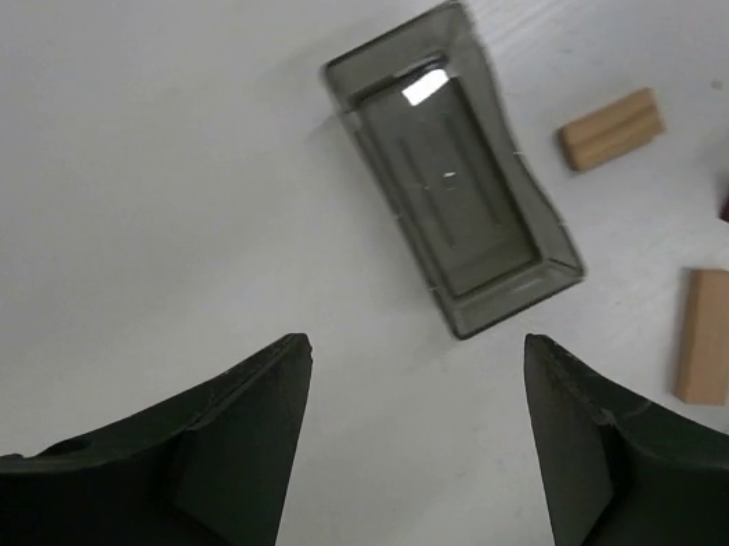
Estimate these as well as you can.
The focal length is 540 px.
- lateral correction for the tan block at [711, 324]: Right.
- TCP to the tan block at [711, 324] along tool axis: 12 centimetres.
